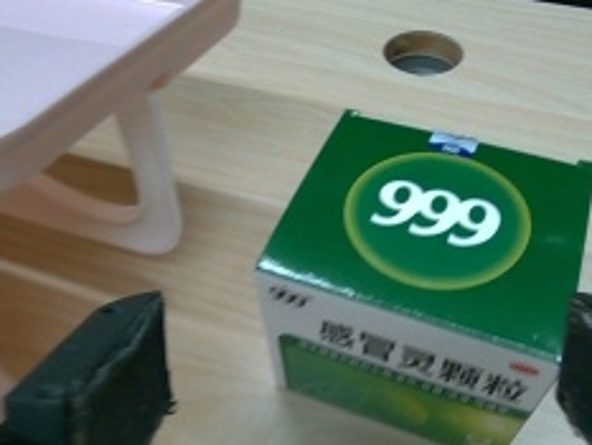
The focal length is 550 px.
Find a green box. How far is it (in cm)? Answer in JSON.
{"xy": [423, 291], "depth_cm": 14.8}
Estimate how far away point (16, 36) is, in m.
0.220
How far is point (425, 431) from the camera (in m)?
0.195
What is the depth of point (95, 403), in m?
0.068
